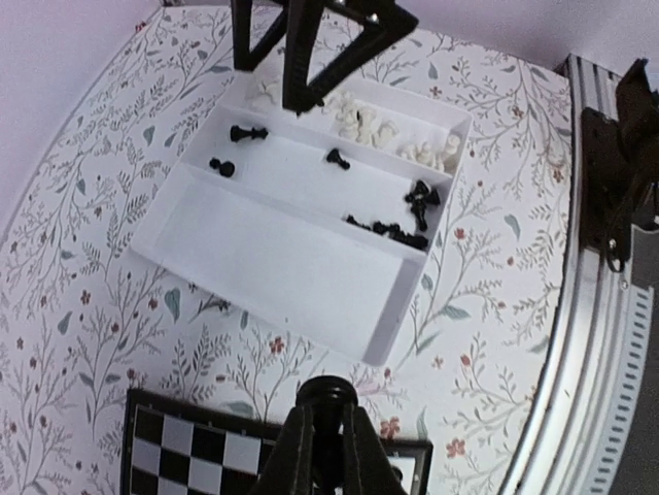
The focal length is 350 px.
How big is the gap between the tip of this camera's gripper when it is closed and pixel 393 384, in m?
0.207

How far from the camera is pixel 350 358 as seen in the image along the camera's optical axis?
0.956ft

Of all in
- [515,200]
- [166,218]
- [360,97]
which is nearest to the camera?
[515,200]

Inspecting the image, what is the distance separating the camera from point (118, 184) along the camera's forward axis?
1.243ft

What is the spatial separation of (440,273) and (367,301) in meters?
0.072

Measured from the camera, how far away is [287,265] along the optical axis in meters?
0.322

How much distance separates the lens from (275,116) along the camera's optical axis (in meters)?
0.377

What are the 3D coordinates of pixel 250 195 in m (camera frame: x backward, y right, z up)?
(-0.336, -0.074, 0.046)

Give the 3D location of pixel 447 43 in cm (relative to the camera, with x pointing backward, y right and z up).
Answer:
(-40.3, 16.3, 26.8)

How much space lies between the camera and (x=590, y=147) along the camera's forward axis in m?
0.324

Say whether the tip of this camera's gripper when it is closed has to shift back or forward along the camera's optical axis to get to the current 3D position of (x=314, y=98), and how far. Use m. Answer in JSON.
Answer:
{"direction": "forward", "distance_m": 0.074}

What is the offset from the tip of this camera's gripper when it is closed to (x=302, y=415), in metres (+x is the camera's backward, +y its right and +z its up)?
(0.010, -0.007, 0.007)

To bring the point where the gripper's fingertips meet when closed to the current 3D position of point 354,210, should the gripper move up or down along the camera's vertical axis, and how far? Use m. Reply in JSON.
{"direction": "up", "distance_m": 0.082}

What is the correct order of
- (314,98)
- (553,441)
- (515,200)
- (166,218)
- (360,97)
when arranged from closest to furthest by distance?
(314,98)
(553,441)
(515,200)
(166,218)
(360,97)

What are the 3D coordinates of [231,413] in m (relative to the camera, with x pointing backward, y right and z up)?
(-0.284, -0.086, -0.154)

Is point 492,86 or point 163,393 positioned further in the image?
point 492,86

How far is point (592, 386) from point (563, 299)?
94 millimetres

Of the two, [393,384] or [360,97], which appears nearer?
[393,384]

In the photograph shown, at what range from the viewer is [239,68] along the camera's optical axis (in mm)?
232

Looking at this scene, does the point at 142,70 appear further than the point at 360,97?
Yes

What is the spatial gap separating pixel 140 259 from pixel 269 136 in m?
0.194

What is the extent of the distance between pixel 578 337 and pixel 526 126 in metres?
0.241

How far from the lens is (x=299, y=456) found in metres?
0.066

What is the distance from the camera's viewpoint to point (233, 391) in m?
0.291

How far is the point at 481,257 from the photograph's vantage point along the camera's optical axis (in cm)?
30.8

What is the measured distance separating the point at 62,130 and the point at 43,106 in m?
0.056

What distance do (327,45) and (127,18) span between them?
41.0cm
